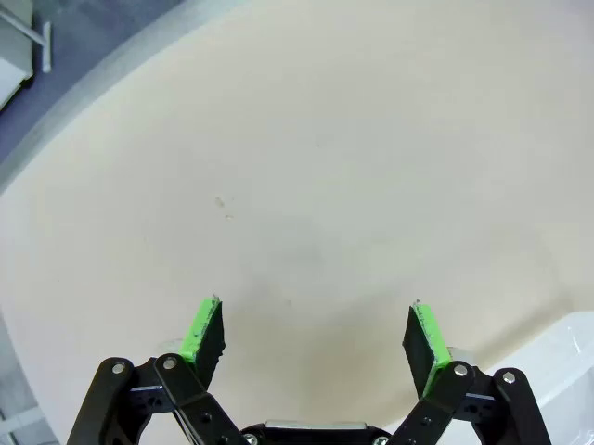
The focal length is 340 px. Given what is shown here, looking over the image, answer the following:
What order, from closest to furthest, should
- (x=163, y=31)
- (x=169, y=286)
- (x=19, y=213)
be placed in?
(x=169, y=286)
(x=19, y=213)
(x=163, y=31)

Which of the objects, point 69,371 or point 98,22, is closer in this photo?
point 69,371

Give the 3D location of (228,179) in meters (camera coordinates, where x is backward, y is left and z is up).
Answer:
(-0.255, 0.053, 0.037)

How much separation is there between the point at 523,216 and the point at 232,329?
24.0 cm

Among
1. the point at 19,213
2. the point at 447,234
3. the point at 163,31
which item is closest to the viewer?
the point at 447,234

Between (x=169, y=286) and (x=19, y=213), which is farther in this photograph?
(x=19, y=213)

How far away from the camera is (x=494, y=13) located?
0.23 meters

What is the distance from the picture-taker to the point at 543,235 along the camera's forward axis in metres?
0.21

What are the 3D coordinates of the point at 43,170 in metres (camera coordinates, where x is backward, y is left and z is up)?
(-0.292, 0.279, 0.063)

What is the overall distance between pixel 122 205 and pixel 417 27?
0.30m

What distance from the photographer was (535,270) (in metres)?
0.21

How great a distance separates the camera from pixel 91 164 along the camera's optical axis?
0.28 m

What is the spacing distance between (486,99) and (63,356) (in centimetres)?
45.9

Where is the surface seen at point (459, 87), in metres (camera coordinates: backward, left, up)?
(-0.235, -0.132, 0.113)

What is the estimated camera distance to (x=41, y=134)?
1.01 metres

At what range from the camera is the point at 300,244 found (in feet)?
0.79

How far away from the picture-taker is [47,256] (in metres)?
0.28

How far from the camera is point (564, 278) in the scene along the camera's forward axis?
0.21 metres

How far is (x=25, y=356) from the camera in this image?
0.28 metres

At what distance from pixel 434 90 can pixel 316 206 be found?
13.4 centimetres

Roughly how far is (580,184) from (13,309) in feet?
1.94

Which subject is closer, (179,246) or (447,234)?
(447,234)

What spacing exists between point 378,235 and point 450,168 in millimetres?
76
